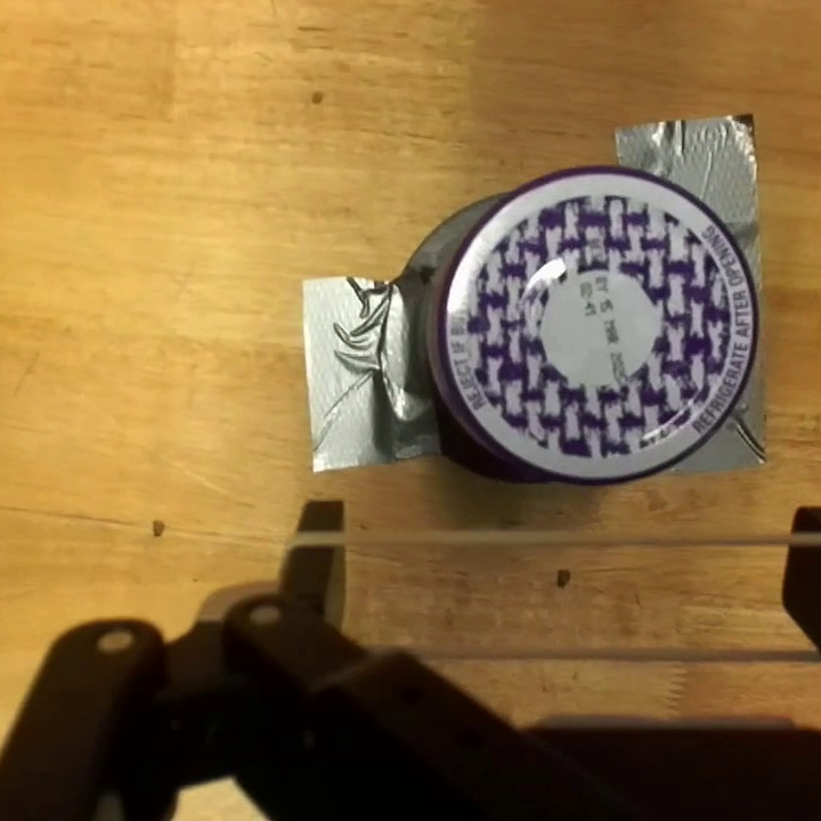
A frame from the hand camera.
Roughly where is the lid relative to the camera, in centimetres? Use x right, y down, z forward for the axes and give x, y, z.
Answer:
(3.8, -1.7, 17.1)
